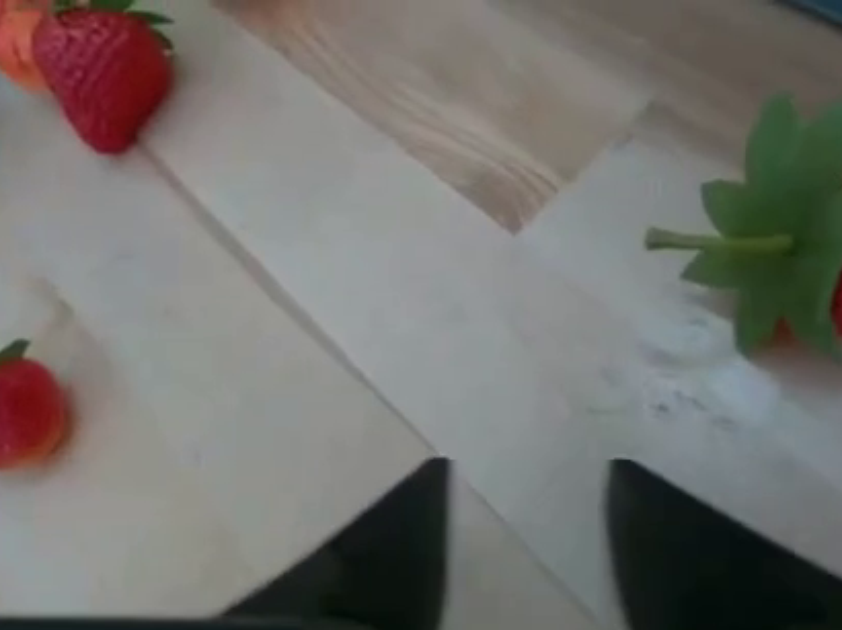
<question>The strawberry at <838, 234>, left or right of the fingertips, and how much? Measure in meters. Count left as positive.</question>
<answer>-0.041</answer>
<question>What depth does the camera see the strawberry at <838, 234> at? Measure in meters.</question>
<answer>0.092</answer>
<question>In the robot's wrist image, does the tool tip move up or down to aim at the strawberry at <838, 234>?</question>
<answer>up</answer>
